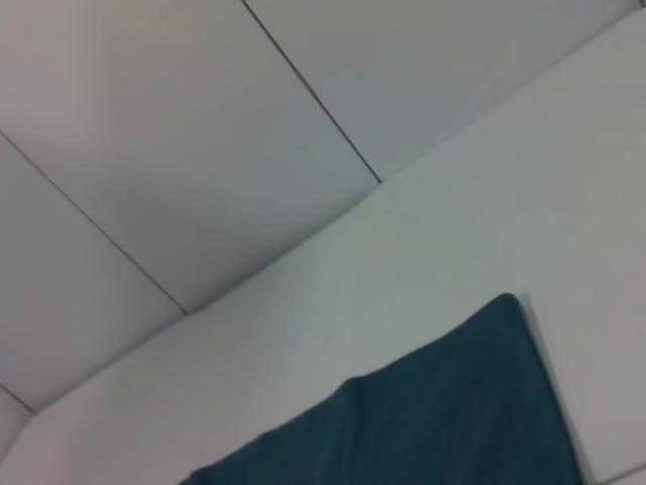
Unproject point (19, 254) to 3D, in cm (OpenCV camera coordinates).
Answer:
(-49.0, 1.6, 97.7)

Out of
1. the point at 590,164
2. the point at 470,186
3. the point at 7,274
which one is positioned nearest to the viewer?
the point at 590,164

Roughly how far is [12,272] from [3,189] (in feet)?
0.483

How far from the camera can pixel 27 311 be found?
103.1cm

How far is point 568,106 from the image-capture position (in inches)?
27.13

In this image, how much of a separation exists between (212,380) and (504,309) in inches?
16.02

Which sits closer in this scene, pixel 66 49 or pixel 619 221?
pixel 619 221

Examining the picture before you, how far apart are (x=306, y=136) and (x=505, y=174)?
0.983ft

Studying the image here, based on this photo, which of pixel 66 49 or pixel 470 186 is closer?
pixel 470 186

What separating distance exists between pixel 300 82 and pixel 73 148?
0.345 meters

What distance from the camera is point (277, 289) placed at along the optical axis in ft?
2.768

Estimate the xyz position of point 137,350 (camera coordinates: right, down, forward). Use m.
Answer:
(-0.325, 0.180, 1.043)

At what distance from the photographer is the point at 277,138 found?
2.801ft

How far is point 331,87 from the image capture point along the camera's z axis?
0.814 metres

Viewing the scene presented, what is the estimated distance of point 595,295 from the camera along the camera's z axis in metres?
0.435

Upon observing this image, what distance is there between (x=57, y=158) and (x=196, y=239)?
228 millimetres

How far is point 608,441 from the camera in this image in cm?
34.1

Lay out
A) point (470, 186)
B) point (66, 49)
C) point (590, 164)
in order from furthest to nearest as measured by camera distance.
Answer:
1. point (66, 49)
2. point (470, 186)
3. point (590, 164)

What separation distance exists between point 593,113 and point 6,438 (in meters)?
1.067

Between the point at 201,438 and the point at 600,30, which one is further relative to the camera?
the point at 600,30

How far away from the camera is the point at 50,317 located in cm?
103.4

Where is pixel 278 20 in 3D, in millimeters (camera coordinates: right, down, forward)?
(-65, -283, 778)

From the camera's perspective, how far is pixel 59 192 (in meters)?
0.920
